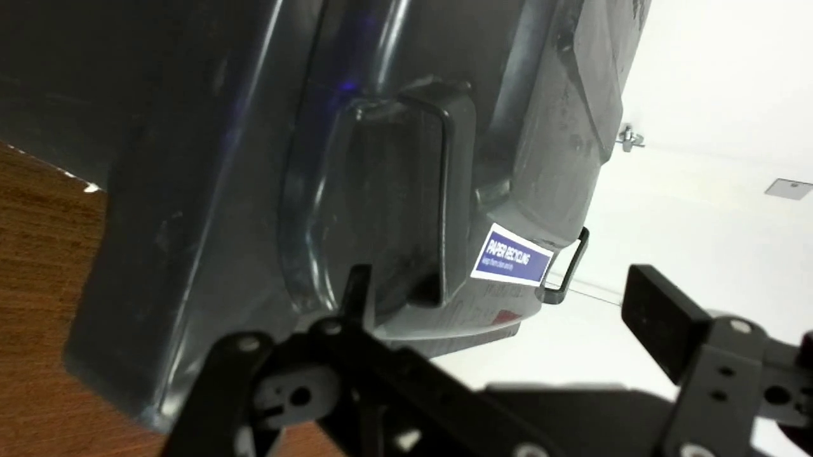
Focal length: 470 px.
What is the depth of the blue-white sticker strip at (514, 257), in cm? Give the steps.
Actual size ~ 3.3 cm
Endpoints: (504, 282), (523, 239)
Size in the image = sqrt((523 - 504)**2 + (282 - 239)**2) = 47 px
Depth = focal length * actual size / size in the image = 470 * 3.3 / 47 = 33.0 cm
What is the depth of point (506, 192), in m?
0.245
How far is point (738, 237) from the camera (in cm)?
216.4
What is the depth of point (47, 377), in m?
1.076
